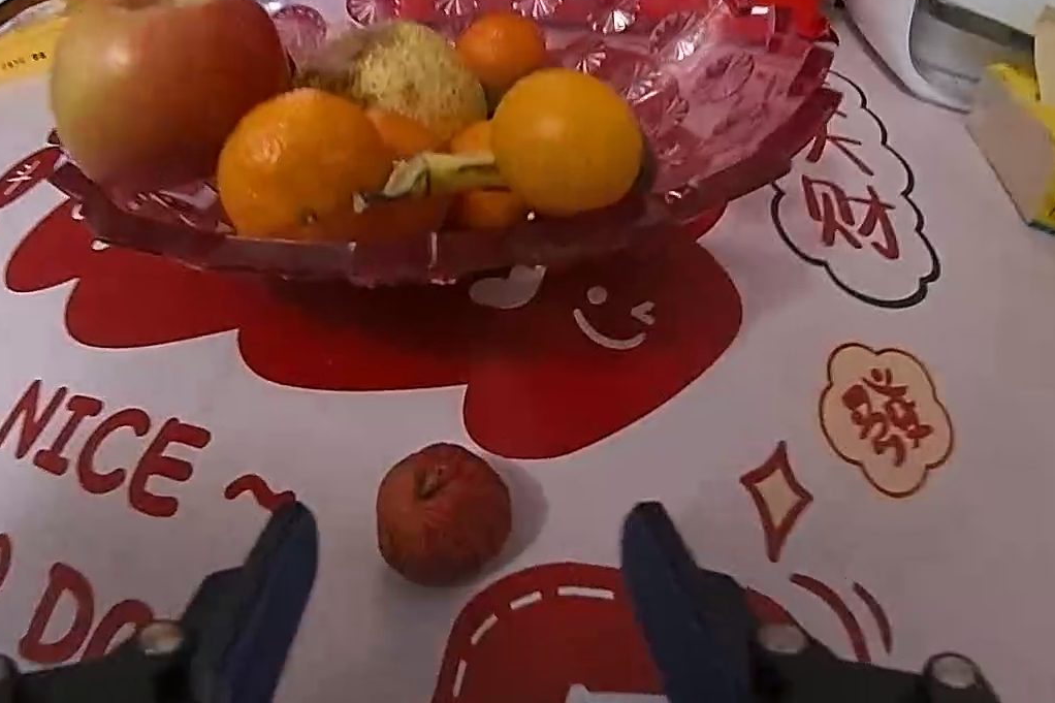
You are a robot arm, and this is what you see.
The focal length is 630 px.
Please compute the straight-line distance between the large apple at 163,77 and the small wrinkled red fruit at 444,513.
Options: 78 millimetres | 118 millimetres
118 millimetres
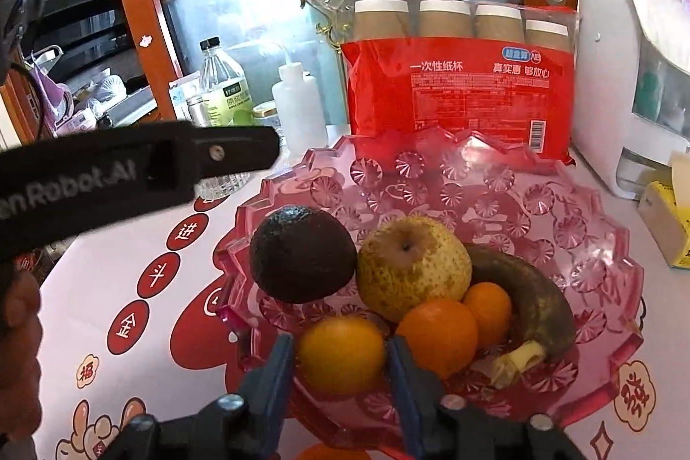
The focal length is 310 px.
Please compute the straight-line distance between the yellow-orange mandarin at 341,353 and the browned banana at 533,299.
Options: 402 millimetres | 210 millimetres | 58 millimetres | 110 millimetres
110 millimetres
